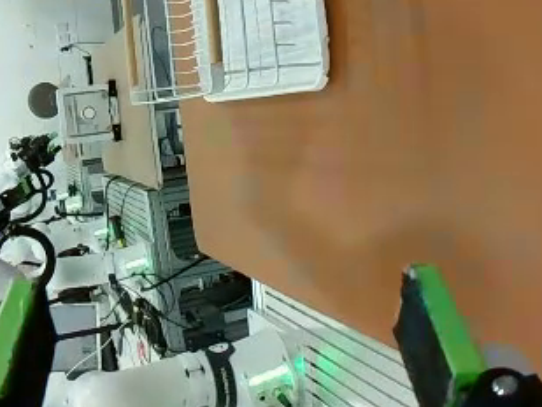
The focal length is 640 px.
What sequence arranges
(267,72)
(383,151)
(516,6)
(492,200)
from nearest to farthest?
(516,6)
(492,200)
(383,151)
(267,72)

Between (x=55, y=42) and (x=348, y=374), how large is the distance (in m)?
5.219

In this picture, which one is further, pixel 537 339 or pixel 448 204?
pixel 448 204

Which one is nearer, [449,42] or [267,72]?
[449,42]

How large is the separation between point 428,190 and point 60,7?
18.262 ft

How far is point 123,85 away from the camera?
2.361m

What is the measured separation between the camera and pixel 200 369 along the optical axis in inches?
43.06

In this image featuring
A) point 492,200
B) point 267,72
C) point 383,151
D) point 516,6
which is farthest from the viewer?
point 267,72

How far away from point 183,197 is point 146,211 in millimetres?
140

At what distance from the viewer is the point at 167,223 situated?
7.107 ft

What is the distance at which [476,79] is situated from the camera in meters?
0.496

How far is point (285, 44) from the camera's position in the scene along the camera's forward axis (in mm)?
786

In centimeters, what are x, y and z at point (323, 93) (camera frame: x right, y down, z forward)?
(6.2, -12.6, 72.6)

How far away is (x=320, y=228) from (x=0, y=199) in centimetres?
58.3

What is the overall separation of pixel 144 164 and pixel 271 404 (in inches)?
51.18

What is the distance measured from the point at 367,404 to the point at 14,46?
5243 mm

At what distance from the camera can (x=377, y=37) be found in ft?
1.998

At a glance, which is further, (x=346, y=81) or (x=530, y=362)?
(x=346, y=81)

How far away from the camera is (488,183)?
503 millimetres

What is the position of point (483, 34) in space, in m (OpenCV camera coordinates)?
(0.171, -0.131, 0.476)

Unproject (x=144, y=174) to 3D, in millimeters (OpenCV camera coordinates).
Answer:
(-449, -100, 2236)

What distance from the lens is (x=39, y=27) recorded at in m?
5.344

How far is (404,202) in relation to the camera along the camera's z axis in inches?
24.21
